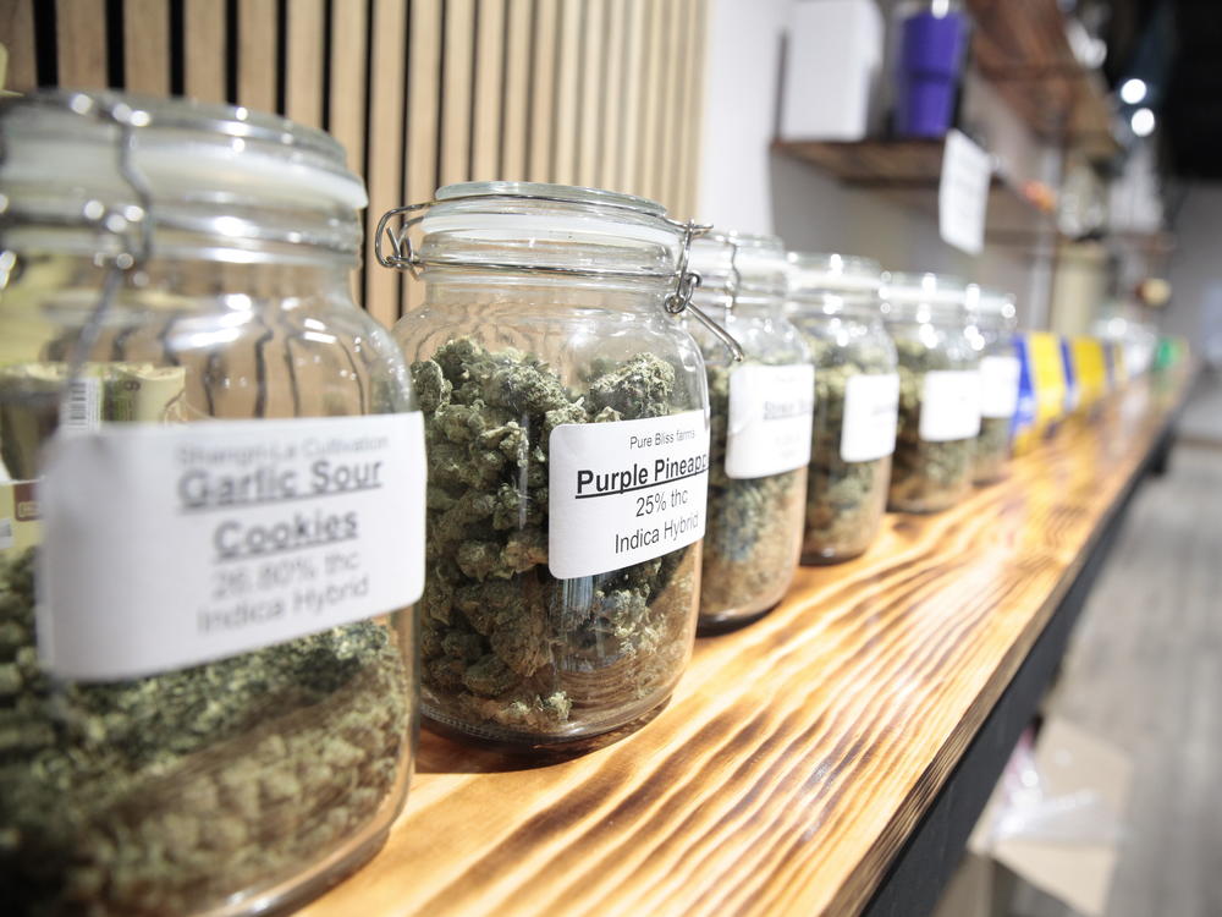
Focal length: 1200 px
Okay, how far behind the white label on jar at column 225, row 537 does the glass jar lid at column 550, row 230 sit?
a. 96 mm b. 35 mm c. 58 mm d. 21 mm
a.
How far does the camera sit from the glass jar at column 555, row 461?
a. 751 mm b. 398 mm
b.
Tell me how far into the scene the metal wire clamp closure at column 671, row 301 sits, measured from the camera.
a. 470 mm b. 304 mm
a.
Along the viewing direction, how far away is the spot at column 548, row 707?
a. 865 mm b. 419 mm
b.
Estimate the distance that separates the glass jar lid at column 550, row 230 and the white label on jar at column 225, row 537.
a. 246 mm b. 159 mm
b.
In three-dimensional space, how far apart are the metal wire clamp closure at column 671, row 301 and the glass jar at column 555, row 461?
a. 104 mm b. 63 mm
a.
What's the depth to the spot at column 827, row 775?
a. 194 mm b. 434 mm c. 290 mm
b.
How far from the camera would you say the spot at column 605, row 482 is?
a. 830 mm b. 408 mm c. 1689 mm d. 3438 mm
b.
